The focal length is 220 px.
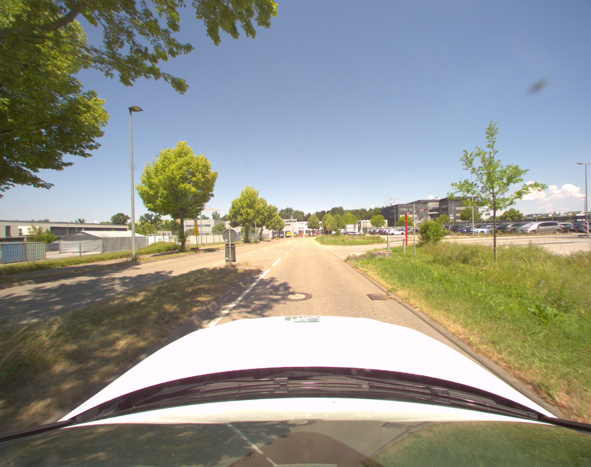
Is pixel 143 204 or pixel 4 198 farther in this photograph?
pixel 143 204

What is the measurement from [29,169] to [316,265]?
448 inches

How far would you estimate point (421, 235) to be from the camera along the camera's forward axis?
15421mm

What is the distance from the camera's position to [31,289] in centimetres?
623

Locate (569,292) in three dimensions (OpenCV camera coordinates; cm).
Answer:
(523, 115, 428)

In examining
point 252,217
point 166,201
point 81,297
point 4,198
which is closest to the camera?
point 81,297

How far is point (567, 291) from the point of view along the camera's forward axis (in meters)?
4.09

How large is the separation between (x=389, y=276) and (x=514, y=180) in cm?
491

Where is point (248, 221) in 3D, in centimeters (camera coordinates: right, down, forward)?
(-786, -162, 3378)

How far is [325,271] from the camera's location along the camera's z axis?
29.4 ft

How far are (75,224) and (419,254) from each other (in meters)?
103

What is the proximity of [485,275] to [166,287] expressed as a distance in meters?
8.40

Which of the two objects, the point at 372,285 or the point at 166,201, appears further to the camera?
the point at 166,201

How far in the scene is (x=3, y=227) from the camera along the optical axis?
56764 millimetres

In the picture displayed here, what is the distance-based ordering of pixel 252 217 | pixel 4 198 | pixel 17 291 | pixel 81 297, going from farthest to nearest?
pixel 252 217 > pixel 4 198 > pixel 17 291 > pixel 81 297

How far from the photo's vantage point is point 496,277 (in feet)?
18.9

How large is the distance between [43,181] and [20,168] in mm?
1123

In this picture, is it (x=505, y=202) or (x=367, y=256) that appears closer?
(x=505, y=202)

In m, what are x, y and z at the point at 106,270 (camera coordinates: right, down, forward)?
(-8.17, 1.59, 9.34)

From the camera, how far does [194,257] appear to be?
14906mm

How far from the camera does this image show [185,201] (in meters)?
16.6

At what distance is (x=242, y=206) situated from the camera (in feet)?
109

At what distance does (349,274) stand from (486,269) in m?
4.02
